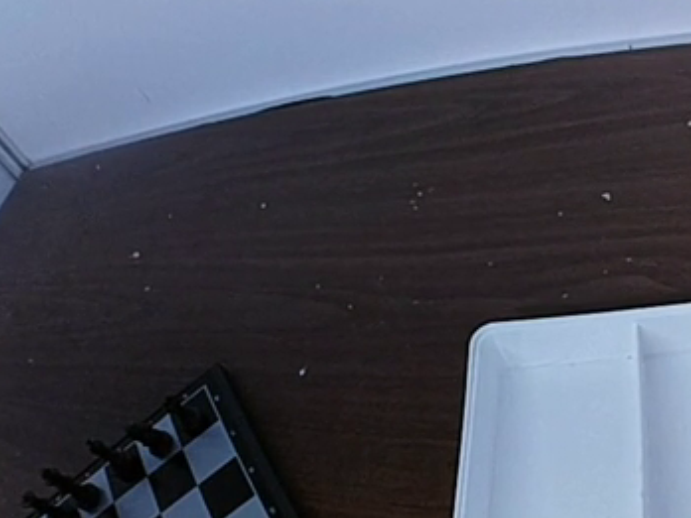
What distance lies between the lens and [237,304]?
1.631ft

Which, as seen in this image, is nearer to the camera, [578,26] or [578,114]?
[578,114]

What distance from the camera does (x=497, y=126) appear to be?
19.52 inches

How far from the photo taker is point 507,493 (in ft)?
1.032

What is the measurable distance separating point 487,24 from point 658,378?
13.94 inches

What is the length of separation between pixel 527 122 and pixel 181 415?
0.322 m

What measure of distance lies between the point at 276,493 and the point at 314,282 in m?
0.162

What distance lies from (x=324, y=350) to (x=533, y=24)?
32.3 cm

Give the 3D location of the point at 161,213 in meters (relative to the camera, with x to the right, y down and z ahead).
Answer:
(-0.176, -0.043, 0.628)

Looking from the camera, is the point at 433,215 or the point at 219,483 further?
the point at 433,215

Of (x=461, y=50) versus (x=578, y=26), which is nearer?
(x=578, y=26)

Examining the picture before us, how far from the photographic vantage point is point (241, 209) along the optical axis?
22.55 inches

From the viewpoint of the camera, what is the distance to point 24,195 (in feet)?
2.713

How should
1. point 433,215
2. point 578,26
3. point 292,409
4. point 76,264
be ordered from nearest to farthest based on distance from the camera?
point 292,409 < point 433,215 < point 578,26 < point 76,264

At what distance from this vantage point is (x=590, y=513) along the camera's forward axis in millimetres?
289

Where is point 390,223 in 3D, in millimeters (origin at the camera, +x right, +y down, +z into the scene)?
(32, -25, 480)

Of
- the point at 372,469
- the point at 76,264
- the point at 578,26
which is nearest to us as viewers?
the point at 372,469

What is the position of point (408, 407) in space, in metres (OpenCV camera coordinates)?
(0.035, 0.085, 0.377)

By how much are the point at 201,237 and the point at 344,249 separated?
15.2cm

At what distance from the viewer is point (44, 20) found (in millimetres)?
689

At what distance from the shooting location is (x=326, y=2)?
1.897ft

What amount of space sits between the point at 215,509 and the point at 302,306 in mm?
153

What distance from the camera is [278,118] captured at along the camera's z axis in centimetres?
64.3
